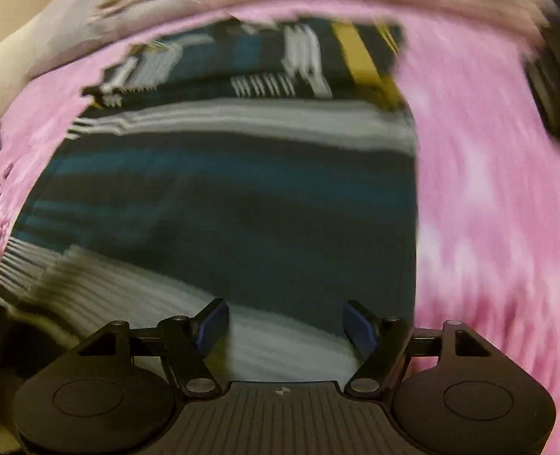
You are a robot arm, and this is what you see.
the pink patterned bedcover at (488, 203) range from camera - 0.179 meters.
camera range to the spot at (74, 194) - 0.241 meters.
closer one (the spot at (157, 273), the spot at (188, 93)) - The spot at (157, 273).
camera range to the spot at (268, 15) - 0.400 meters.
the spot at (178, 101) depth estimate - 0.279 meters.
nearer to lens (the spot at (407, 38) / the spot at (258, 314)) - The spot at (258, 314).
